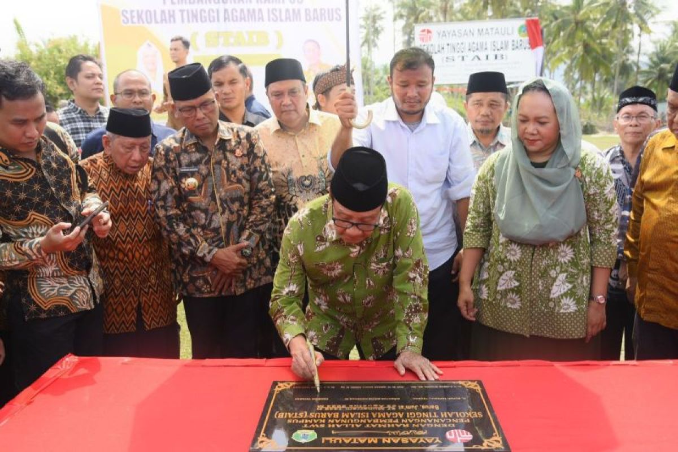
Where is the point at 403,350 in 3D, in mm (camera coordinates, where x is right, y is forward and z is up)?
(218, 1849, -417)

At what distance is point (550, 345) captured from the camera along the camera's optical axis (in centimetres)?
228

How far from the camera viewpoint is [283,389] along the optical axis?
1.70 metres

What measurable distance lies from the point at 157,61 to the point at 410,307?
383 centimetres

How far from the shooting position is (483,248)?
7.80ft

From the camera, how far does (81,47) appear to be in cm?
2425

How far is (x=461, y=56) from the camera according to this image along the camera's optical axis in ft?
17.8

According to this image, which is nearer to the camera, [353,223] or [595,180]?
[353,223]

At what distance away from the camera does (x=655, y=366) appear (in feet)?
6.11

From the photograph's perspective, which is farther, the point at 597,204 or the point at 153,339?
the point at 153,339

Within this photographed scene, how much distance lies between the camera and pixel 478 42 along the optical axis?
17.5ft

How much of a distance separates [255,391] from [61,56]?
24923mm

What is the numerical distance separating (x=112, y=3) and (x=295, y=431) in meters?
4.45

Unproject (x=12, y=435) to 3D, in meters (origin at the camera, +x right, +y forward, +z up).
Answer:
(-0.90, 1.51, -0.58)

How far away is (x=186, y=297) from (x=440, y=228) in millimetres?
1312

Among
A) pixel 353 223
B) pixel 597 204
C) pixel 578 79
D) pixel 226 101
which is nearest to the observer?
pixel 353 223

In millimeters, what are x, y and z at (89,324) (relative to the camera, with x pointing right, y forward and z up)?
(-1030, 2268, -405)

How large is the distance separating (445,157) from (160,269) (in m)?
1.53

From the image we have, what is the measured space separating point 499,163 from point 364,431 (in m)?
1.35

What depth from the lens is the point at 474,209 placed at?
2.39 m

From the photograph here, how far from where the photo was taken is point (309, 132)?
9.66 ft

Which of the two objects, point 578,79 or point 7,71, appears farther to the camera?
point 578,79

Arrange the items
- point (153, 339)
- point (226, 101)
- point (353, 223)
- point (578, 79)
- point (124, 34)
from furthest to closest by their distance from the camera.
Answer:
point (578, 79) > point (124, 34) > point (226, 101) > point (153, 339) > point (353, 223)
